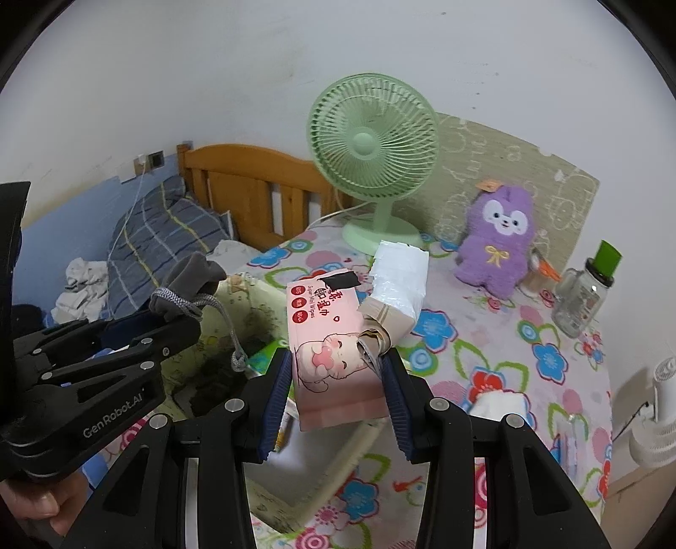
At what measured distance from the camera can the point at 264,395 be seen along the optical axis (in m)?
0.083

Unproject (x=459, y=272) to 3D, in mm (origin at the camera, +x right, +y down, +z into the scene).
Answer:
(228, -31, 444)

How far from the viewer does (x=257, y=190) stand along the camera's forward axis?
2.650ft

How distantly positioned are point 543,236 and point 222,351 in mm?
614

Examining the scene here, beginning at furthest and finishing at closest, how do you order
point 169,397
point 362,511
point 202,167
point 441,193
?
point 202,167 > point 441,193 > point 169,397 > point 362,511

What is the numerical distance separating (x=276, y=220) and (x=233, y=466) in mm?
873

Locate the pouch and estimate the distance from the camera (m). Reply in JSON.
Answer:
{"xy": [186, 279], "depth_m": 0.150}

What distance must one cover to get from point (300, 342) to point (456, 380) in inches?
9.59

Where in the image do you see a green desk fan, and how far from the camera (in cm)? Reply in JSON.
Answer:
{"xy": [372, 169], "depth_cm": 35.5}

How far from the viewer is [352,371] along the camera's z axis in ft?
0.371

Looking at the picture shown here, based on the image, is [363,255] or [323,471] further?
[363,255]

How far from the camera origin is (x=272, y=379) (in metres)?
0.093

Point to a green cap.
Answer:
[608, 258]

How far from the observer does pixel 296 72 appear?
0.524 meters

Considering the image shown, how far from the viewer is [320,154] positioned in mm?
393

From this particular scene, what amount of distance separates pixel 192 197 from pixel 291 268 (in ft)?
2.955

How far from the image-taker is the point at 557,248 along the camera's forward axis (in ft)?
1.321

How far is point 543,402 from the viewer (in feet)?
0.806

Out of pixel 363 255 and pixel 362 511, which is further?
pixel 363 255

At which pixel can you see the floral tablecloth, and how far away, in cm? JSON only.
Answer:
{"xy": [528, 359], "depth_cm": 30.4}

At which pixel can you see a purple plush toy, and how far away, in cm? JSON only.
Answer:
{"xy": [499, 241], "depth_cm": 38.4}

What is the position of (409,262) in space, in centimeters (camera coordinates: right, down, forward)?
(4.3, -1.6, 14.9)
